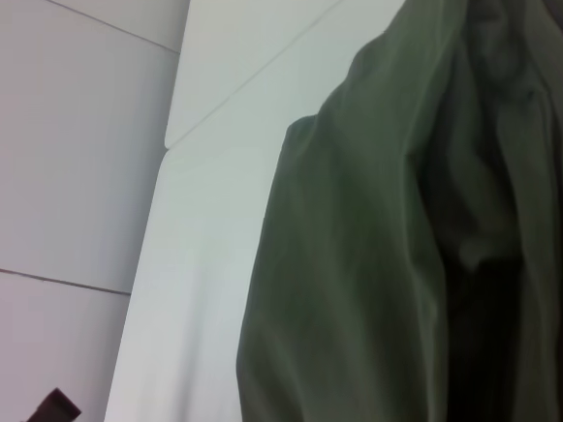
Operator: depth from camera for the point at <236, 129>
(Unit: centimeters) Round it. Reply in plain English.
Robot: The point at <236, 129> appears at a camera distance of 64 cm.
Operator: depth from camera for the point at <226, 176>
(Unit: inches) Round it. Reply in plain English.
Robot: The camera is separated from the point at <226, 176> by 25 in.
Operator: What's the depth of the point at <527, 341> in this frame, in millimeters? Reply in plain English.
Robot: Measured from the camera, the point at <527, 341> is 230 mm away.
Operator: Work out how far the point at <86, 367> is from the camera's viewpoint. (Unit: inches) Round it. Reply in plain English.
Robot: Along the camera's viewing axis, the point at <86, 367> is 33 in out.
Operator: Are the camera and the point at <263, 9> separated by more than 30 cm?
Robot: yep
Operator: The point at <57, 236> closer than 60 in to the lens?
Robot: yep
